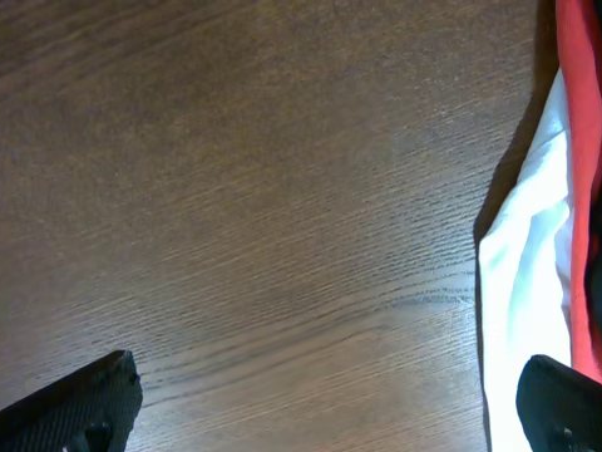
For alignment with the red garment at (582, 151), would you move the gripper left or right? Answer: Right
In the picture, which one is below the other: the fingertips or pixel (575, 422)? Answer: Pixel (575, 422)
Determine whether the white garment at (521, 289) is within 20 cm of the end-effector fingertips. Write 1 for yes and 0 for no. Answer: 1
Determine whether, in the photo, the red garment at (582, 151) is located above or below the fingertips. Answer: Above
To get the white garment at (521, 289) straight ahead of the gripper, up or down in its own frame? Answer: Down
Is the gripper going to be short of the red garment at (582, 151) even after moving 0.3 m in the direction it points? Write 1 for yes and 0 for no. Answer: 0
